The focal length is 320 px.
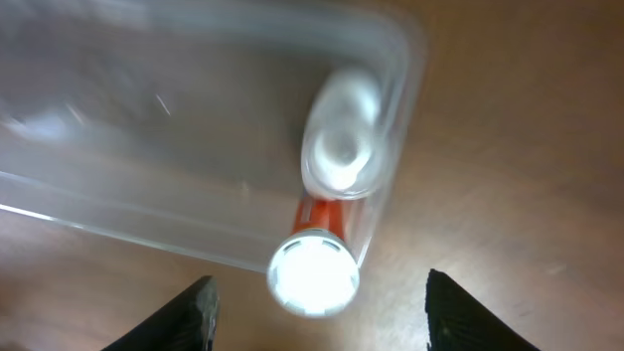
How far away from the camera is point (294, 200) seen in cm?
27.4

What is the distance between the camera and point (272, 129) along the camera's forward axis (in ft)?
0.859

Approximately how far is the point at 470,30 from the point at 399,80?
0.061 m

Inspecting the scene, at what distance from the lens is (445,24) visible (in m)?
0.237

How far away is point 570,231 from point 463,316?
0.264 m

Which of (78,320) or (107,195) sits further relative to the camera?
(78,320)

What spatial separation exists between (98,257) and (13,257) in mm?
87

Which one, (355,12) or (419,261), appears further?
(419,261)

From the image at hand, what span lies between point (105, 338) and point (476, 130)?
0.395 meters

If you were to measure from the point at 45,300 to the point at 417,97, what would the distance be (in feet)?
1.304

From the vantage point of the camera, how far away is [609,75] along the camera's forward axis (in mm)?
238

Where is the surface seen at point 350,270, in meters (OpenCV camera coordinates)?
(0.016, 0.039, 0.133)

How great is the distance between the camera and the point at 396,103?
25.1 centimetres

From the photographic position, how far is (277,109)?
25.8cm

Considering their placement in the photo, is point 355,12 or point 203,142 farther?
point 203,142

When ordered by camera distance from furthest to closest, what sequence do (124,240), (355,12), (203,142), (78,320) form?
1. (78,320)
2. (124,240)
3. (203,142)
4. (355,12)

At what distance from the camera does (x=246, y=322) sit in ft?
0.992

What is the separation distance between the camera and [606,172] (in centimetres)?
25.2

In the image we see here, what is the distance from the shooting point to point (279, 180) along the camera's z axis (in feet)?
0.887

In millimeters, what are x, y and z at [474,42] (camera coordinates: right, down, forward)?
(121, -99, 239)

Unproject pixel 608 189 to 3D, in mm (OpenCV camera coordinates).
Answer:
(235, 11, 255)

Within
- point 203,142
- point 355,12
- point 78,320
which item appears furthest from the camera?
point 78,320

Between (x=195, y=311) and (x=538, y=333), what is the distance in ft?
1.072
